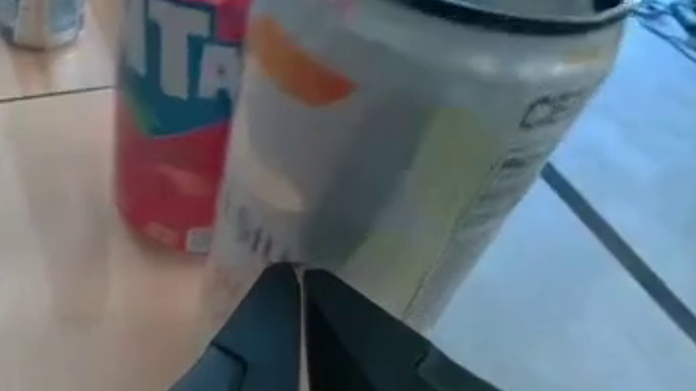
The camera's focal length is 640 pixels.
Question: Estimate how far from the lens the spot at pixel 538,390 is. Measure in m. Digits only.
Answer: 1.38

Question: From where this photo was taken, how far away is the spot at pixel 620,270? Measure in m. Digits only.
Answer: 1.72

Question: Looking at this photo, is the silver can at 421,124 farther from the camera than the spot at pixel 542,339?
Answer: No

